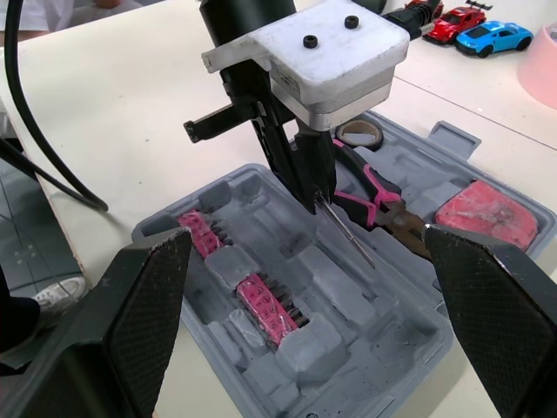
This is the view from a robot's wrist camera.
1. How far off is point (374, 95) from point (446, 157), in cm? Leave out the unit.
18.9
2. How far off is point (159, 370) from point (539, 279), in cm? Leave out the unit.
8.0
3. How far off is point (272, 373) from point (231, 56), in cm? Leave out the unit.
16.3
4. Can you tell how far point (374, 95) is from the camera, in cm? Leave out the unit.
13.1
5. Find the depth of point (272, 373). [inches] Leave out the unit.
7.4
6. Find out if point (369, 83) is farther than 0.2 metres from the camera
nope
